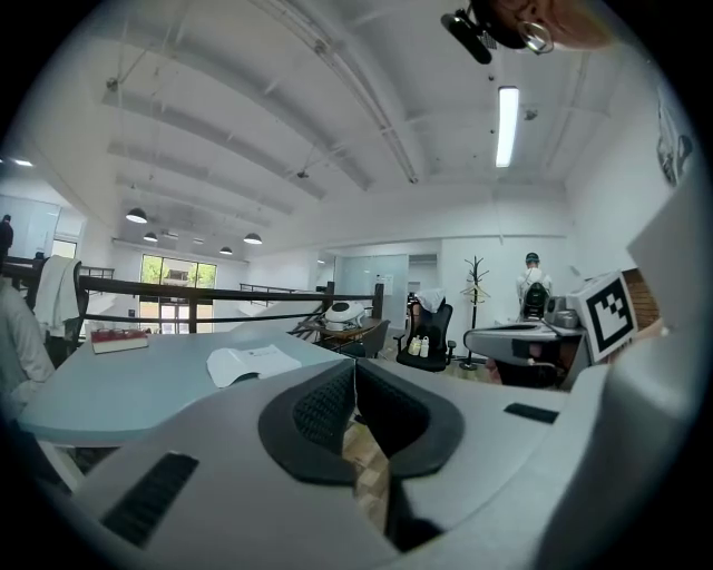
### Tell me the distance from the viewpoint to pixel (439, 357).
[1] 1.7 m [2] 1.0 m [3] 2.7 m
[1] 1.7 m

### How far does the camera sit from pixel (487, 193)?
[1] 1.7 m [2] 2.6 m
[2] 2.6 m

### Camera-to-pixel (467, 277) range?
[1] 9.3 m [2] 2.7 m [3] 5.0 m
[2] 2.7 m

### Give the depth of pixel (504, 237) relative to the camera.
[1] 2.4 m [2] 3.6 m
[1] 2.4 m

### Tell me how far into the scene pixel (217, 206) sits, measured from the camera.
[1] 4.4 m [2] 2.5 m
[1] 4.4 m

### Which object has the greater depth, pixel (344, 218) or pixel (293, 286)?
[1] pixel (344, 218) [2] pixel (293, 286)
[2] pixel (293, 286)

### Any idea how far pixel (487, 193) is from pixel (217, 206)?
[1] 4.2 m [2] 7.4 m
[2] 7.4 m

